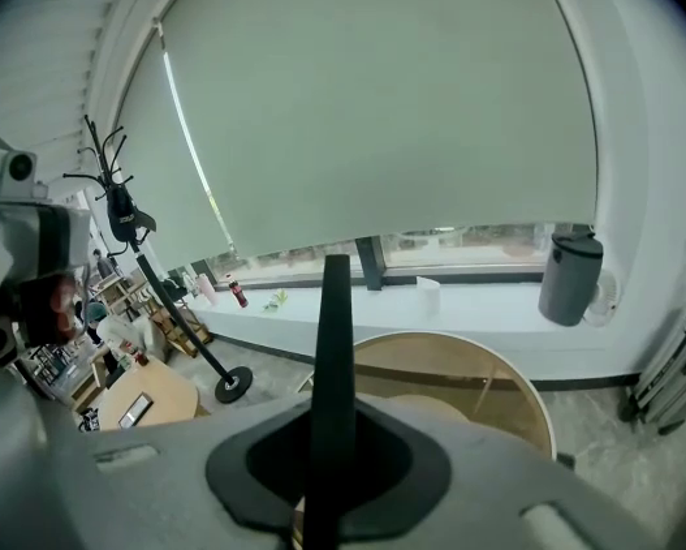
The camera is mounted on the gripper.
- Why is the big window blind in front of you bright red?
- The blind isn't red; it is a pale greyish green.
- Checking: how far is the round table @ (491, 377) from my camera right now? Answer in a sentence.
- The distance from the camera to the round table @ (491, 377) comes out to 43.8 centimeters.
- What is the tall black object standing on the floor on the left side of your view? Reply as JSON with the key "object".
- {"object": "coat rack"}
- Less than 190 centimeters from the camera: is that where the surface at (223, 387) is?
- yes
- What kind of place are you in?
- You are indoors, in a room that looks like an office or workspace.
